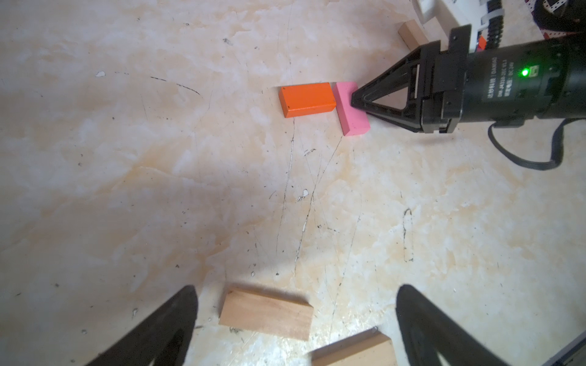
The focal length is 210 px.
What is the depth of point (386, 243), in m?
0.227
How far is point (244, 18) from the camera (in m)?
0.251
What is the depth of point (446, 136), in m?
0.293
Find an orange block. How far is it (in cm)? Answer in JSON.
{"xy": [306, 99], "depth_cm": 22.7}
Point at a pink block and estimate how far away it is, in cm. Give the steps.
Position in the image: (355, 123)
Edges: (343, 82), (357, 134)
Apparent span = √((357 - 343)² + (134 - 82)²) = 54 px
Real span ≈ 6.3 cm
Distance from the camera = focal length · real span / apparent span = 210 · 6.3 / 54 = 24.5 cm
